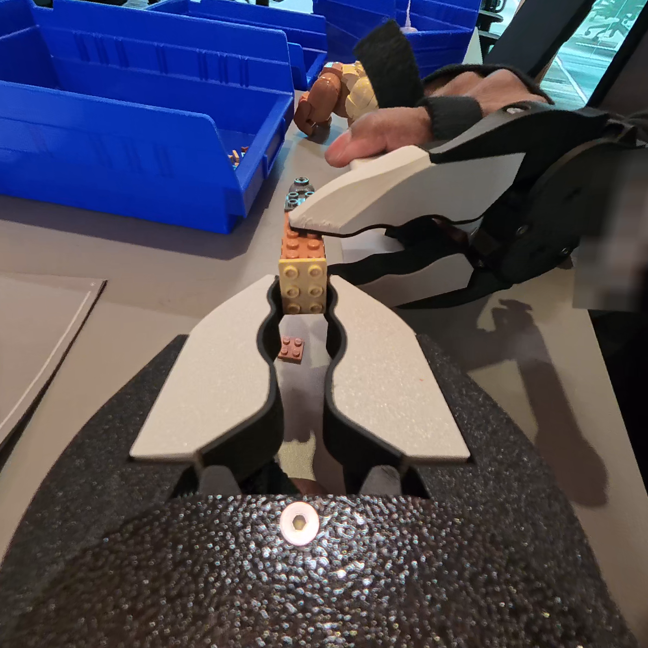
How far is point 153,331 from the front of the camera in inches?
8.19

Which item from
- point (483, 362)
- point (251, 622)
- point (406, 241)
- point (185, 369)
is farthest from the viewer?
point (483, 362)

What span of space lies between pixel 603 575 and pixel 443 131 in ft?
0.721

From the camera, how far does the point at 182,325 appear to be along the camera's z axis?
0.214 metres

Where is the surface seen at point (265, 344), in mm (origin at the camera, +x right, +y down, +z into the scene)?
(-18, 6, 94)

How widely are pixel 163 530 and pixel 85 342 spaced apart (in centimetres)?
20.0

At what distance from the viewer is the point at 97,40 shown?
31.3 centimetres

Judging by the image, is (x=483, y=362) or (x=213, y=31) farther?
(x=213, y=31)

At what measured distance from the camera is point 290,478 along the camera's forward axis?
0.171 m

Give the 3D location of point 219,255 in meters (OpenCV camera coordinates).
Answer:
(-0.089, -0.058, 0.256)

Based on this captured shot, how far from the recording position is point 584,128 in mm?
125

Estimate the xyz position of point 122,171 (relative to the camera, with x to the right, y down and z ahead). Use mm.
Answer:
(-153, -115, 222)

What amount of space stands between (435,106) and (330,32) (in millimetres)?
713

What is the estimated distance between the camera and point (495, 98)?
155 mm

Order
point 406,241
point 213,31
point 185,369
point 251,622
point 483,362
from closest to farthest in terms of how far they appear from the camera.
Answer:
point 251,622 → point 185,369 → point 406,241 → point 483,362 → point 213,31

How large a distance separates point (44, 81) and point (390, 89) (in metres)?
0.418

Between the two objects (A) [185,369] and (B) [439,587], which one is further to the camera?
(A) [185,369]

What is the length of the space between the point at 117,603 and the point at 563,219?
0.643 feet

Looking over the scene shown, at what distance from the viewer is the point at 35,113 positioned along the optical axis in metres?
0.189

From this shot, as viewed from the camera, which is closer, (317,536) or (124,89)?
(317,536)

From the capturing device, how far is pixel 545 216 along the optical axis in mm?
147

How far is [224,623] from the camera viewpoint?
4.1 cm

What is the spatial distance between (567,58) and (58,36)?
16.892 ft
